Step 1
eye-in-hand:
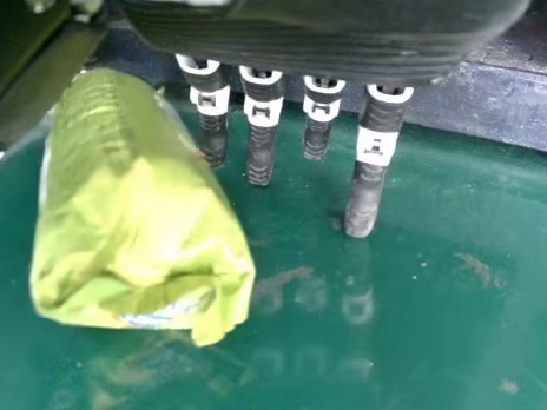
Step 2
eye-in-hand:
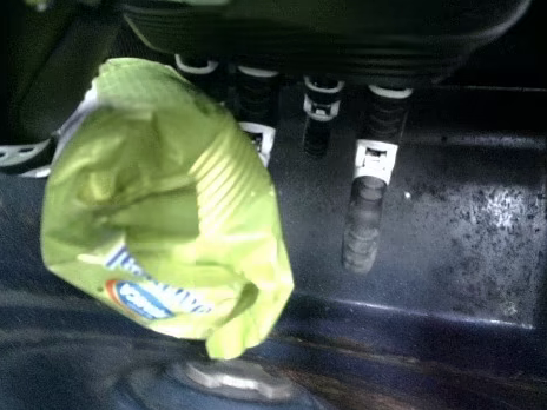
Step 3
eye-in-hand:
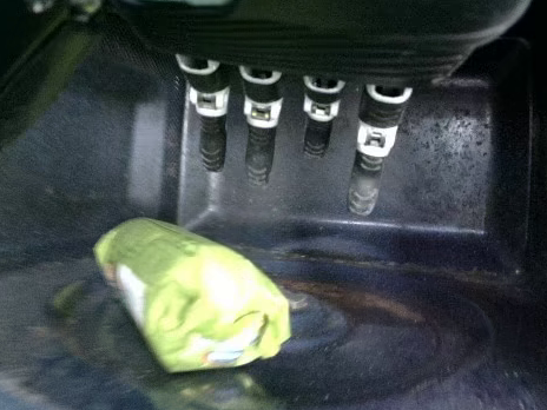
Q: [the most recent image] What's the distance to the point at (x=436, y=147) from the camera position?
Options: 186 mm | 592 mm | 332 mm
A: 332 mm
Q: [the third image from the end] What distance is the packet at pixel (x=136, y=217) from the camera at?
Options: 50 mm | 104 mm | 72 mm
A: 104 mm
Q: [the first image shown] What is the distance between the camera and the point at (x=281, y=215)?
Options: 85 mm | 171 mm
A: 171 mm
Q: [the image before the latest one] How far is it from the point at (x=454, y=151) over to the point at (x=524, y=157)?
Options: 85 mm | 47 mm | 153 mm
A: 47 mm
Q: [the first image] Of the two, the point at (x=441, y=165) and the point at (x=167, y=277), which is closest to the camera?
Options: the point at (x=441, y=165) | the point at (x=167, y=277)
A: the point at (x=167, y=277)
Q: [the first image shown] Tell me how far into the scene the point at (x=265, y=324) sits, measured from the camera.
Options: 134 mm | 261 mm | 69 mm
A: 134 mm
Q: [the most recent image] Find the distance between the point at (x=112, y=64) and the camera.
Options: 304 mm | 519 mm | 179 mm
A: 304 mm
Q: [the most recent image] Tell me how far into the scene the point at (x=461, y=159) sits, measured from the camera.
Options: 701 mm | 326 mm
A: 326 mm
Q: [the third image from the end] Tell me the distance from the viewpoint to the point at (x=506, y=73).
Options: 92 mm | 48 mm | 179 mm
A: 179 mm
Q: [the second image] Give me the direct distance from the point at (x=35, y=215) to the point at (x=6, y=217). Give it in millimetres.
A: 18 mm
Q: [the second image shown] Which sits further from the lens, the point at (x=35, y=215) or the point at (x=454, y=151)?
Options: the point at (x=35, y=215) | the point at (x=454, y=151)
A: the point at (x=454, y=151)
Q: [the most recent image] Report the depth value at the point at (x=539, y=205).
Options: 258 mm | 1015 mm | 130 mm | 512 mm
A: 258 mm
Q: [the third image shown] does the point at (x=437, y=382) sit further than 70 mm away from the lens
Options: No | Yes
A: Yes
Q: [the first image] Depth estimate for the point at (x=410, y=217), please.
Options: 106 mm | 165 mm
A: 165 mm
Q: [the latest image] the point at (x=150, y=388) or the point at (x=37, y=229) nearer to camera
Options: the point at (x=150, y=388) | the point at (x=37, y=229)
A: the point at (x=150, y=388)
